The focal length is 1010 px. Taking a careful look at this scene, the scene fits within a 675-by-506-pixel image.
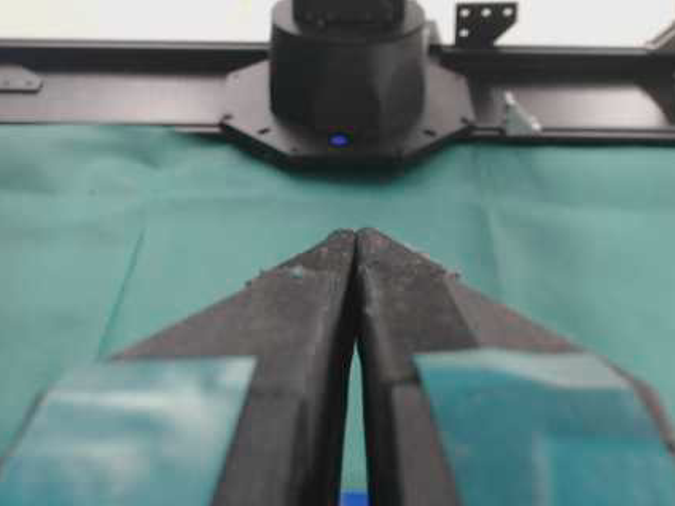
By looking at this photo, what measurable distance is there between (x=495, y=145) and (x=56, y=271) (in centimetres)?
35.9

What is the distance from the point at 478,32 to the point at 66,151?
41.2cm

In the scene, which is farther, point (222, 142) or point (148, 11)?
point (148, 11)

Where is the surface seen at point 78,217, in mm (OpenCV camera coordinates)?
(-184, -25, 720)

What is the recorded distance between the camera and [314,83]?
0.766m

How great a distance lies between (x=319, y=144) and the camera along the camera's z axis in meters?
0.768

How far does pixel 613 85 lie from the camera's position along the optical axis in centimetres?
91.7

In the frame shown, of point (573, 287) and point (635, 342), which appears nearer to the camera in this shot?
point (635, 342)

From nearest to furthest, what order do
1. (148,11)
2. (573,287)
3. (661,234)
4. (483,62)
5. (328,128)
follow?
(573,287) < (661,234) < (328,128) < (483,62) < (148,11)

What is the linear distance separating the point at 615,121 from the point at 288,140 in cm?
28.2

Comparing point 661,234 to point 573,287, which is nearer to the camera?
point 573,287

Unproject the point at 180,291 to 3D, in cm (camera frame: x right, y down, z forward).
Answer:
(-9.9, 2.5, 64.3)

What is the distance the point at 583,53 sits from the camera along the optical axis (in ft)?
3.105

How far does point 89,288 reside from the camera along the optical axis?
0.445 feet

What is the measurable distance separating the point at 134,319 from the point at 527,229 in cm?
27.8

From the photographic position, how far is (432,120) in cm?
80.2

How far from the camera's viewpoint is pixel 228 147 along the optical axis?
80.1 centimetres

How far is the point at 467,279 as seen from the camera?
2.157ft

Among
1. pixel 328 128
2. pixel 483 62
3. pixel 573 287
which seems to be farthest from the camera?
pixel 483 62

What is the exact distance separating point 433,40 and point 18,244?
1.510ft

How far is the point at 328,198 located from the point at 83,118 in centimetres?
25.0

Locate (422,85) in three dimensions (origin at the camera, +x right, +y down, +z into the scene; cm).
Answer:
(6.8, -13.5, 80.9)

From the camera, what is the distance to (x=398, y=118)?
0.789 metres
